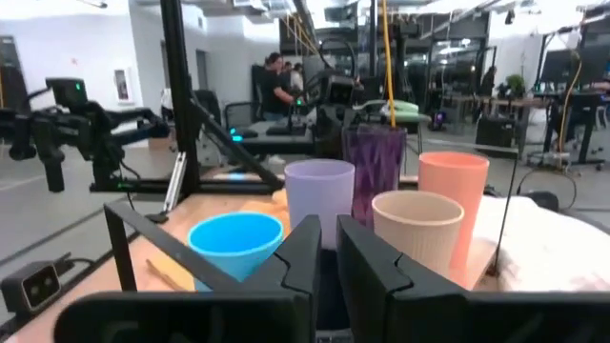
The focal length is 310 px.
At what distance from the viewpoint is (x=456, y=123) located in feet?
16.520

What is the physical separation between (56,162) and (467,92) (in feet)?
17.880

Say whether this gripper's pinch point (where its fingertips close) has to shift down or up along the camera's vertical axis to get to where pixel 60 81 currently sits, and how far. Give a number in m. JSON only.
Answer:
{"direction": "up", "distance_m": 0.215}

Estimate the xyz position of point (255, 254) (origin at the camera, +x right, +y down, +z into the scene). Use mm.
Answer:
(-37, 65, 244)

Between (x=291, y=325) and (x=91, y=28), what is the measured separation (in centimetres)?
517.1

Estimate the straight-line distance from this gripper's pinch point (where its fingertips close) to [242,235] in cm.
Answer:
22.1

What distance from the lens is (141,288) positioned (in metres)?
0.419

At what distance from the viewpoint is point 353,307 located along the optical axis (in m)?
0.089

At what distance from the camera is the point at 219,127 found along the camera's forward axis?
2.513 ft

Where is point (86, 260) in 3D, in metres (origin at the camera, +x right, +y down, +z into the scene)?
(-0.329, 0.134, 0.463)

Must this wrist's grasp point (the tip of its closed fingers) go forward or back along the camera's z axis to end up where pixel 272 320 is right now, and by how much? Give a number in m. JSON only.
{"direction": "back", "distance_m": 0.073}

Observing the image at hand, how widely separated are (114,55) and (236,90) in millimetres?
1728

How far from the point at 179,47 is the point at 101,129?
280 millimetres

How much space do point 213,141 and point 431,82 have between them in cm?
501.1

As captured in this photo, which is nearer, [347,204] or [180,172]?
[347,204]

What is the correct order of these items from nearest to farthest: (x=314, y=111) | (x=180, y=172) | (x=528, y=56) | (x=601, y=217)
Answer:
(x=314, y=111) → (x=180, y=172) → (x=601, y=217) → (x=528, y=56)

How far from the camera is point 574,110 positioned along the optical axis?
3403 millimetres

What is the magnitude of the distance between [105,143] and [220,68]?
4.456 meters

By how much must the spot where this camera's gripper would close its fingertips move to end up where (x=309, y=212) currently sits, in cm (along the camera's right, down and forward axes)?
(-0.4, 2.3, 20.6)

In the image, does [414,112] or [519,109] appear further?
[519,109]

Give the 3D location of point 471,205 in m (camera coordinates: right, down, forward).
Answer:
(0.190, 0.037, 0.345)

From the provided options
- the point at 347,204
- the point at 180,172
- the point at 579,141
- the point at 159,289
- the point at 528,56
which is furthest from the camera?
the point at 528,56

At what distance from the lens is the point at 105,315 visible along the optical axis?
3.5cm

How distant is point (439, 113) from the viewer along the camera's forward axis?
5050 mm

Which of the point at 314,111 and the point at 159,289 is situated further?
the point at 314,111

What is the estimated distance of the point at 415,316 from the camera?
0.175 feet

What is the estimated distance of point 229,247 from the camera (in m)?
0.310
